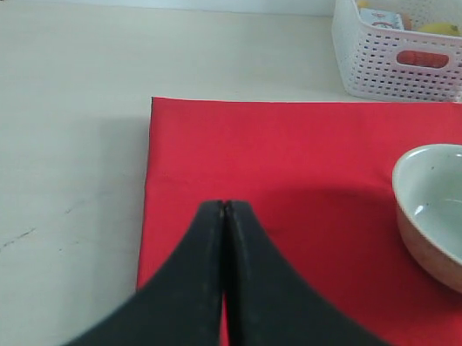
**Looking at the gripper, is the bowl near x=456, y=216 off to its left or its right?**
right

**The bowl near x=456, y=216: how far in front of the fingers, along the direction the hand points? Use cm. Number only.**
19.2

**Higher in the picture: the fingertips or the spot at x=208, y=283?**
the fingertips

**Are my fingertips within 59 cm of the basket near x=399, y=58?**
yes

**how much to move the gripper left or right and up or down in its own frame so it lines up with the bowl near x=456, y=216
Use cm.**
right 18.2 / down 12.1

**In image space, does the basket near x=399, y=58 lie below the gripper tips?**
no

